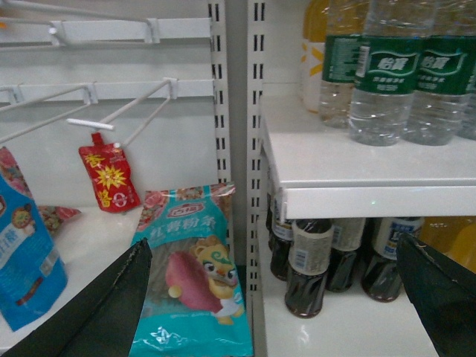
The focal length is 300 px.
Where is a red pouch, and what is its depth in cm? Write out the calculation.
Pixel: (110, 178)
Endpoints: (94, 133), (123, 211)
Size in the image = sqrt((123 - 94)**2 + (211 - 133)**2) = 83 px
Actual size ~ 17.6 cm
Distance = focal length * actual size / size in the image = 300 * 17.6 / 83 = 63.6 cm
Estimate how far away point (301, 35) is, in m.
0.53
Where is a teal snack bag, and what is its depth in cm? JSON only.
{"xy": [193, 274], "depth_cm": 44.1}
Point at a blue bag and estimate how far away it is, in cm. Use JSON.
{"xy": [23, 253], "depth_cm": 41.7}
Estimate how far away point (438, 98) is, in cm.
32.8
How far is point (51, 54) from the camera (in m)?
0.52
